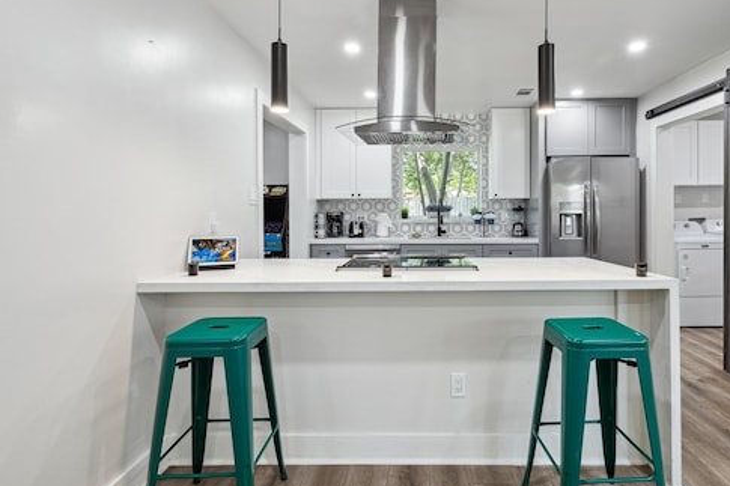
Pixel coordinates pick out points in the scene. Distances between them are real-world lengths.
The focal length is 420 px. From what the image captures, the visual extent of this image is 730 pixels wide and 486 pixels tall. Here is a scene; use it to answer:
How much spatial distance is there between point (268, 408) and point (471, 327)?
99 centimetres

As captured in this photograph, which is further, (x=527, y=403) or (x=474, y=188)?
(x=474, y=188)

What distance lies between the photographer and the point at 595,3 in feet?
7.19

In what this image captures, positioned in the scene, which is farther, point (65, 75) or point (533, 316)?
point (533, 316)

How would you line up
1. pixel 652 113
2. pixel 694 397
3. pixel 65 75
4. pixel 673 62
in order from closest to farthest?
1. pixel 65 75
2. pixel 694 397
3. pixel 673 62
4. pixel 652 113

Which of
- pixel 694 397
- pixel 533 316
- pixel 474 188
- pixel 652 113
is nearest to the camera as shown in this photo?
pixel 533 316

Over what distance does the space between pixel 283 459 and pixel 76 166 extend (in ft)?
5.02

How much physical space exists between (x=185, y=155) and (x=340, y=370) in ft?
4.45

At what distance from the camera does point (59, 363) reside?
1.56 m

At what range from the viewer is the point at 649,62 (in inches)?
121

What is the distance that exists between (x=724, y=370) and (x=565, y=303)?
2128 millimetres

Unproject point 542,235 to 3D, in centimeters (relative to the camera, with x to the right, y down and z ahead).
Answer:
(187, -8, 417)

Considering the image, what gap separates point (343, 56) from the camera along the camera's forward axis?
314cm

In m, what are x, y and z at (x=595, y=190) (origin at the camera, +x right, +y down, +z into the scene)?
(2.34, -0.53, 3.94)

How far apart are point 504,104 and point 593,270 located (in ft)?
9.94

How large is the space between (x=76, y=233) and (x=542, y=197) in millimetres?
3899

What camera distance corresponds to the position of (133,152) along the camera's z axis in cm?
186

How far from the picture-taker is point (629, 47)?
2789mm

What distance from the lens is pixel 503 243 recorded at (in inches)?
171

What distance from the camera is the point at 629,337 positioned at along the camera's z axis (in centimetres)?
144

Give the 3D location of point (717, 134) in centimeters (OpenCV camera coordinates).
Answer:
(390, -119, 413)

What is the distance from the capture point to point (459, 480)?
190cm

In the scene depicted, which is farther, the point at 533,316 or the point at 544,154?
the point at 544,154
